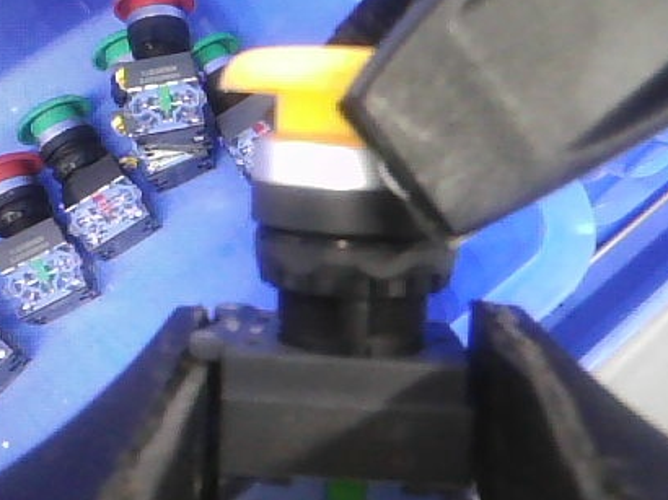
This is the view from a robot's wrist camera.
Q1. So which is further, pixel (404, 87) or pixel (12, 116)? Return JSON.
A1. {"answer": "pixel (12, 116)"}

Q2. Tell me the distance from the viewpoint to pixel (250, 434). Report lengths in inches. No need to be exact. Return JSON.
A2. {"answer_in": 4}

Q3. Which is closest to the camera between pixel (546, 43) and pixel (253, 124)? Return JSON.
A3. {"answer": "pixel (546, 43)"}

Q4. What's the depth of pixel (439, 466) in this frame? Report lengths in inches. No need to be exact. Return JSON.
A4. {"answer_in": 4}

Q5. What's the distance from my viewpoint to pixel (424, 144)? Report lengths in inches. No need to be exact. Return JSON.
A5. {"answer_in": 4}

